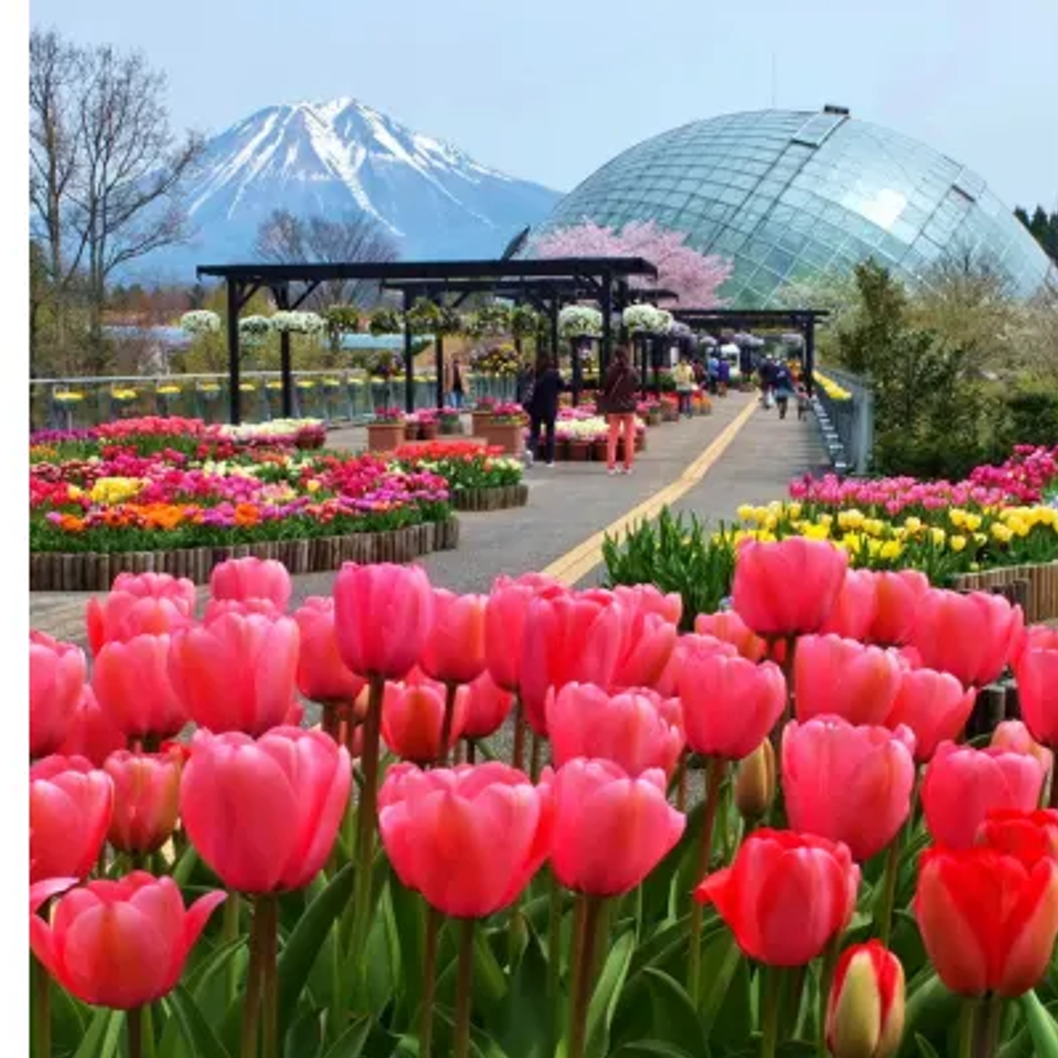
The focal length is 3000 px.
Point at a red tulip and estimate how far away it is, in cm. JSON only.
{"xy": [120, 940], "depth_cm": 123.3}
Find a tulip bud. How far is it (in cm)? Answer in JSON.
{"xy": [865, 1006], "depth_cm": 123.7}
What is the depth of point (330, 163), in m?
1.382
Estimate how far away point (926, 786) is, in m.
1.262
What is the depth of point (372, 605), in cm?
127.1
